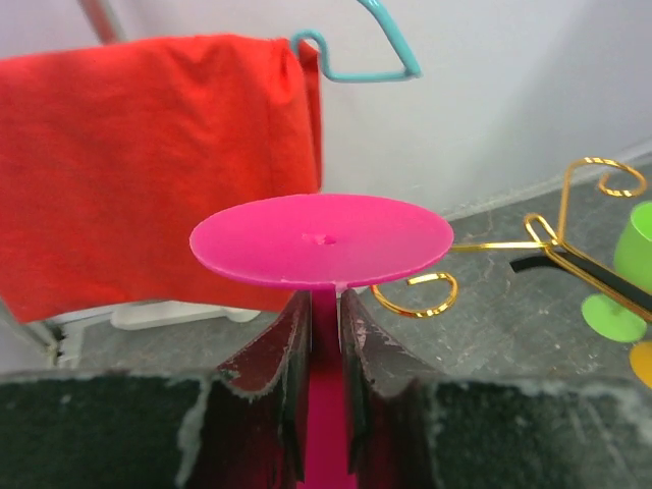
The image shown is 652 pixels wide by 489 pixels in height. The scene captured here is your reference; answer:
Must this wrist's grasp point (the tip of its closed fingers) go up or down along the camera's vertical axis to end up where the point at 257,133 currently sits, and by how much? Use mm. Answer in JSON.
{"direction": "up", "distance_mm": 89}

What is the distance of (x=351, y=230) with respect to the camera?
117mm

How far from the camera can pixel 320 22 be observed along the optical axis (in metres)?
0.419

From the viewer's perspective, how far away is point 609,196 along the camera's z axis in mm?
692

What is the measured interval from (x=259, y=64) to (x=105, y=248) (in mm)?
217

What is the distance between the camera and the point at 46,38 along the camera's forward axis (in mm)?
368

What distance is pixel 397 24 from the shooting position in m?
0.442

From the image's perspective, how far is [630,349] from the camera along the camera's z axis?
0.493 metres

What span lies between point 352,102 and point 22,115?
33.6 cm

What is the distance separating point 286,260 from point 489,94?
0.539m

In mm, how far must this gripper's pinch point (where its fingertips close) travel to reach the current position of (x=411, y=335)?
415

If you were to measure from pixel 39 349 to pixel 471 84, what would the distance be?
72.3cm

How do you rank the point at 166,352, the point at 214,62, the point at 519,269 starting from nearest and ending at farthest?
the point at 214,62
the point at 519,269
the point at 166,352

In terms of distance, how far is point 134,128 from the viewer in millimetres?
258

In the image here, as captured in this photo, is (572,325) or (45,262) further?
(572,325)

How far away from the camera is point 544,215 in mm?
672

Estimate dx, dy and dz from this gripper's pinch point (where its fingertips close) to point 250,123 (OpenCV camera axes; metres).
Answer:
(-0.049, -0.095, 0.100)

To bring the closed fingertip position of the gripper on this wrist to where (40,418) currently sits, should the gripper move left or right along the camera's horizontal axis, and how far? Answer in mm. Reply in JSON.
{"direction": "left", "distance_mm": 22}

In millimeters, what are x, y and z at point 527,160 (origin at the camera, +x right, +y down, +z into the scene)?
(324, -139, 657)

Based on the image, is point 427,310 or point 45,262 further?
point 427,310

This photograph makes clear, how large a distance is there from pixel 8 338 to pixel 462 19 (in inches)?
27.93

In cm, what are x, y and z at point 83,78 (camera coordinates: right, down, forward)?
(-15.2, -10.1, 24.0)

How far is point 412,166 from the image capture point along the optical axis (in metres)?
0.584

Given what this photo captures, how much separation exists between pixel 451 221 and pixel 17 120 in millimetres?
592

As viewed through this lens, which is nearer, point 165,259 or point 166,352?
point 165,259

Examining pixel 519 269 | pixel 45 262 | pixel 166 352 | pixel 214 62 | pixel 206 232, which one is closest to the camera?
pixel 206 232

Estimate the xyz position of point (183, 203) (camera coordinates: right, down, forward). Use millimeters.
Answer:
(-111, -30, 297)
